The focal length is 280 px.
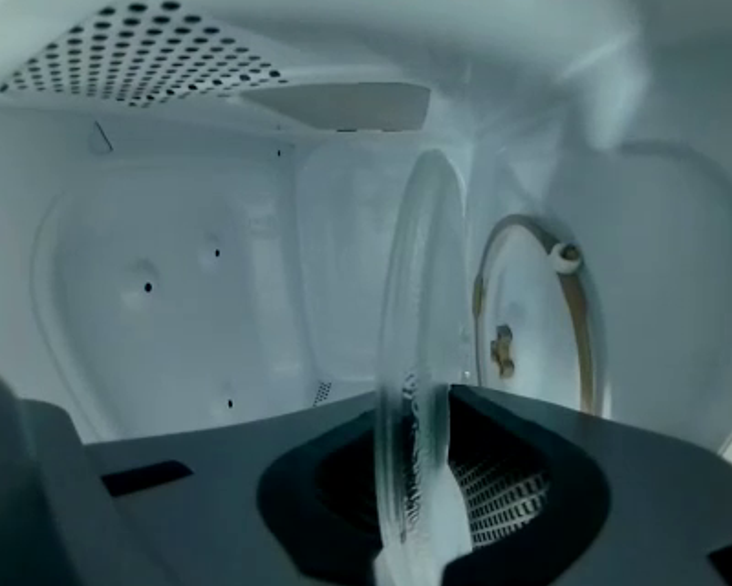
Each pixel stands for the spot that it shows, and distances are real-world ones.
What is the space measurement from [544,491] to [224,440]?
8.4 centimetres

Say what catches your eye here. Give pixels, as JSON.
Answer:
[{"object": "drive hub", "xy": [504, 347]}, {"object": "clear glass turntable plate", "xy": [419, 281]}, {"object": "roller ring", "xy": [542, 315]}]

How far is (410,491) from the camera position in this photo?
89 mm

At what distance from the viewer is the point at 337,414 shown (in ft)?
0.30

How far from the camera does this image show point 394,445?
8.7 centimetres

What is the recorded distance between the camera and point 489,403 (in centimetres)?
8.9

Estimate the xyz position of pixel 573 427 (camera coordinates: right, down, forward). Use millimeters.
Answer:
(57, 43, 63)

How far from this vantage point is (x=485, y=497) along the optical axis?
0.270ft

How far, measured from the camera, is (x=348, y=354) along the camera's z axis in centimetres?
33.4

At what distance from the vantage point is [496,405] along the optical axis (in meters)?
0.09

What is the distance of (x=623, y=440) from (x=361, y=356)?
29.2cm

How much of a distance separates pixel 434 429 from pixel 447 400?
0.01 metres

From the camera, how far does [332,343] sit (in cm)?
33.3

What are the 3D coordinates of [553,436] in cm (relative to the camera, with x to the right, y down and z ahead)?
(4.9, 4.3, 6.3)

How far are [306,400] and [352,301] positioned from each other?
0.429 ft
